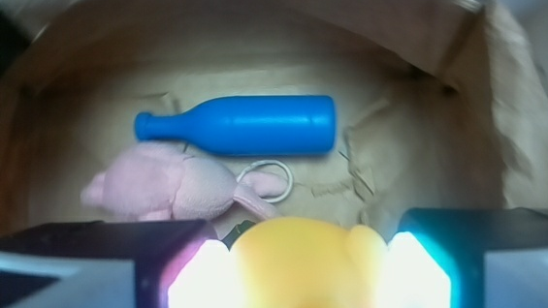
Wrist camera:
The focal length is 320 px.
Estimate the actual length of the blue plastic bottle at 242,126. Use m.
0.11
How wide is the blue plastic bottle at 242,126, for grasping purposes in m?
0.03
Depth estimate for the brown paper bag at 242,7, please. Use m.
0.18
